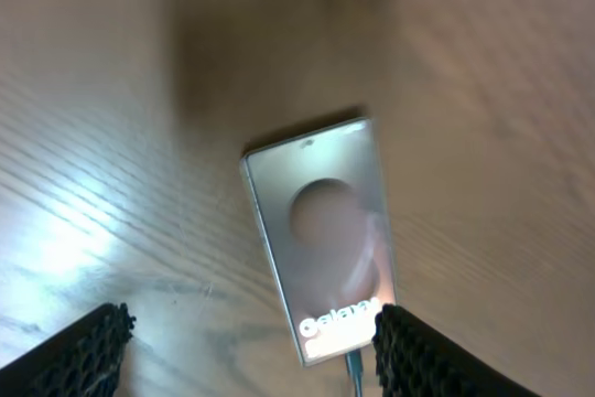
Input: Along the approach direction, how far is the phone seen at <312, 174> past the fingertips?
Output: 0.122 meters
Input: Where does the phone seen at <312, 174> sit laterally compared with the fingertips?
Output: 0.035 meters to the right
